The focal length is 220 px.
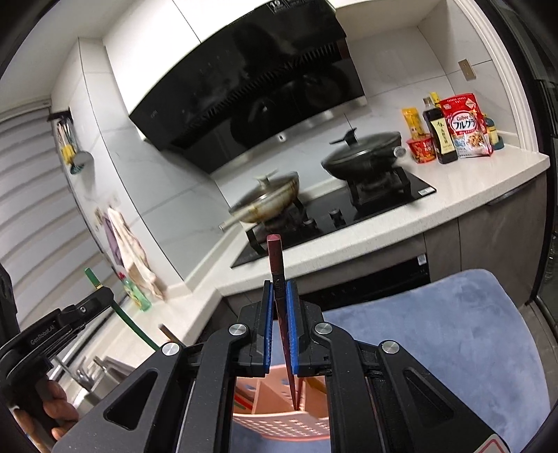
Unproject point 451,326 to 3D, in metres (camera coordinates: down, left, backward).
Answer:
(0.153, -0.283, -0.250)

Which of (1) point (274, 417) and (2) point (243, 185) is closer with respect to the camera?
(1) point (274, 417)

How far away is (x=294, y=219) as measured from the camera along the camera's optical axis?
85.8 cm

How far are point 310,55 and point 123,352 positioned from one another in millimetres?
1306

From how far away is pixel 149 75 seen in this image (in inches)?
22.85

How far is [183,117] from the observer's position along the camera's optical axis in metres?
0.707

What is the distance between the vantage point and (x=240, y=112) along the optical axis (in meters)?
0.811

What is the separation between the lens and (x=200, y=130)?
0.841 metres

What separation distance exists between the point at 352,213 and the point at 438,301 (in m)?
0.420

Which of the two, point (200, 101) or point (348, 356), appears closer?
point (348, 356)

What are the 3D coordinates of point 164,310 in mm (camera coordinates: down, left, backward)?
(312, 478, -756)

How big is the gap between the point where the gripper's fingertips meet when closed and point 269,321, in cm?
4.3

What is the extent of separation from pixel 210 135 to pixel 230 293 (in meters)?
0.700

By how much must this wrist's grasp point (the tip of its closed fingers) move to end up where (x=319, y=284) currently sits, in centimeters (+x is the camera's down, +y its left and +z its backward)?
(11.1, -11.5, -49.2)

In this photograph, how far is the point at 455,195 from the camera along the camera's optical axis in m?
0.439

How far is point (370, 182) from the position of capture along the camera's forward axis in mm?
728

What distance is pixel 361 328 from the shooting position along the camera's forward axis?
36.4 centimetres

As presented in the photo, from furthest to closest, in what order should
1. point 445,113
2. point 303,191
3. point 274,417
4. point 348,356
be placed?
1. point 303,191
2. point 445,113
3. point 274,417
4. point 348,356

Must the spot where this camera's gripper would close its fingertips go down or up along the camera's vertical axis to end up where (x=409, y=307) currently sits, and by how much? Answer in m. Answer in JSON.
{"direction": "down", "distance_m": 0.103}

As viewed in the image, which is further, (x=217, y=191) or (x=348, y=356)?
(x=217, y=191)

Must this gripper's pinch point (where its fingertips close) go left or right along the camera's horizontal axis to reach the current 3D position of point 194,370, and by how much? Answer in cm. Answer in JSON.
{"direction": "left", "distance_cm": 3.1}

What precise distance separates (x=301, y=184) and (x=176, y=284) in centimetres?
75.9

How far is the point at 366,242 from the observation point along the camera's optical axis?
0.523 m

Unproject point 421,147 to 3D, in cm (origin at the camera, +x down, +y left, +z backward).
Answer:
(-36.3, -59.0, -71.0)

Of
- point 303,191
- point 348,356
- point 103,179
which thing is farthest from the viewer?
point 303,191

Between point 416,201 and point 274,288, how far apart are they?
0.585m

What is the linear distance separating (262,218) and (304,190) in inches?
15.34
